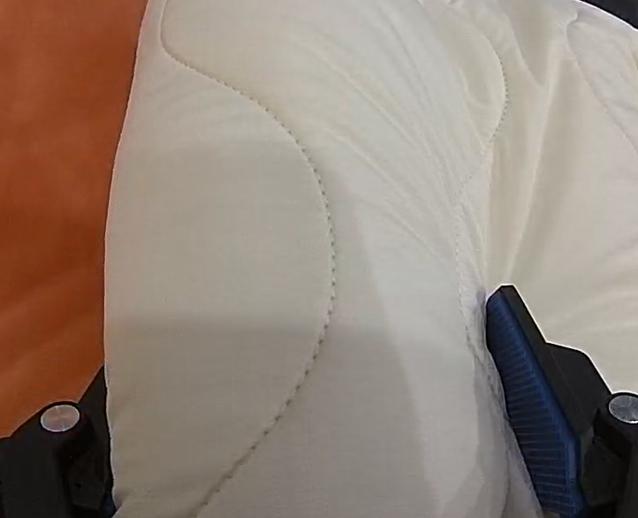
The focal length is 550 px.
the cream quilted padded garment at <389, 194> depth value - 96mm
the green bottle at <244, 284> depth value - not found
the spot at <454, 390> distance to camera - 84mm
